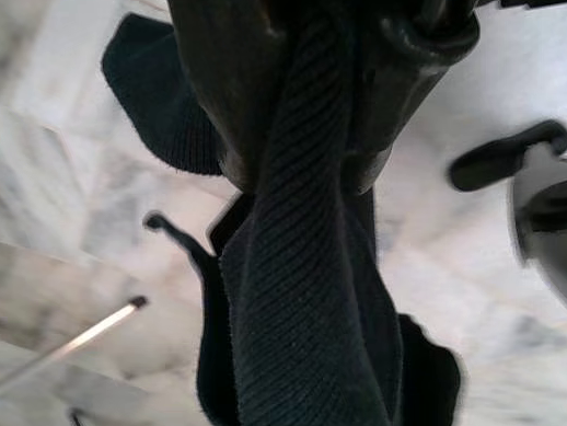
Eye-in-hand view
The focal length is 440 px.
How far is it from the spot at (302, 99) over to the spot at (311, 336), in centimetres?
I'd say 3.3 centimetres.
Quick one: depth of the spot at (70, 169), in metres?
Depth: 0.873 metres.
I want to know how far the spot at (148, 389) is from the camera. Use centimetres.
Close to 104.9 centimetres.
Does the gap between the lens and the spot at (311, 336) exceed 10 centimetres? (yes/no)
no
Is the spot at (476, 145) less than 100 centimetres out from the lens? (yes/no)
yes
